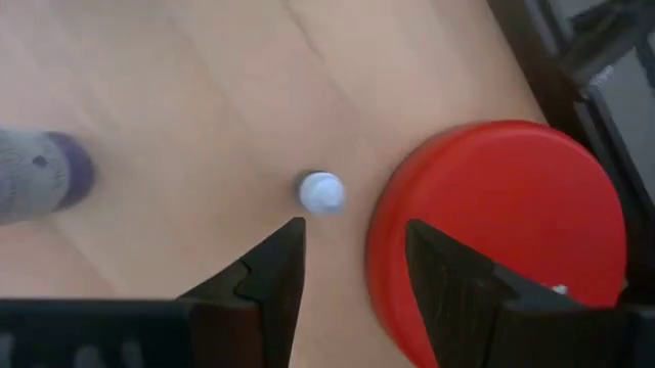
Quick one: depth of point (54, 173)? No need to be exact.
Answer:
Roughly 12 cm.
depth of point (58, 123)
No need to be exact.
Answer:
I'd estimate 14 cm.
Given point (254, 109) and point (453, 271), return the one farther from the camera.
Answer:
Point (254, 109) is farther.
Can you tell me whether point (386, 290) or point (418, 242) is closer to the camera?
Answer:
Going with point (418, 242).
